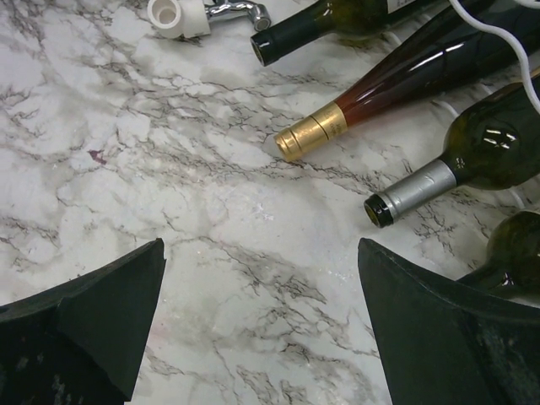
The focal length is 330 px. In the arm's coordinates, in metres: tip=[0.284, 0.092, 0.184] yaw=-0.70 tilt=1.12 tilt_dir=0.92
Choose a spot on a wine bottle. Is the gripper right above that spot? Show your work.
Wine bottle: at (512, 263)
Going straight down, the gripper lands at: (287, 269)
Gap right in the picture ≈ 0.169 m
Gap up in the picture ≈ -0.002 m
Picture right, in the arm's axes = (cos(yaw), sin(yaw)) = (cos(-0.70), sin(-0.70)) = (0.765, -0.644)
Picture up, in the arm's axes = (-sin(yaw), cos(yaw)) = (0.644, 0.765)
Move = gap right × picture right + gap up × picture up = 0.169 × (0.765, -0.644) + (-0.002) × (0.644, 0.765) = (0.128, -0.110) m
New position = tip + move = (0.284, 0.092) + (0.128, -0.110) = (0.412, -0.018) m
Distance to move = √(0.128² + (-0.110)²) = 0.169 m
Lined up (within 0.02 m)? 0.169 ≥ 0.02, so no
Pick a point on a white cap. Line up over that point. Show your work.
White cap: at (175, 20)
Going straight down, the gripper lands at: (287, 269)
Gap right in the picture ≈ -0.103 m
Gap up in the picture ≈ 0.247 m
Picture right, in the arm's axes = (cos(yaw), sin(yaw)) = (cos(-0.70), sin(-0.70)) = (0.765, -0.644)
Picture up, in the arm's axes = (-sin(yaw), cos(yaw)) = (0.644, 0.765)
Move = gap right × picture right + gap up × picture up = -0.103 × (0.765, -0.644) + 0.247 × (0.644, 0.765) = (0.080, 0.255) m
New position = tip + move = (0.284, 0.092) + (0.080, 0.255) = (0.364, 0.347) m
Distance to move = √(0.080² + 0.255²) = 0.267 m
Lined up to begin with (within 0.02 m)? 0.267 ≥ 0.02, so no
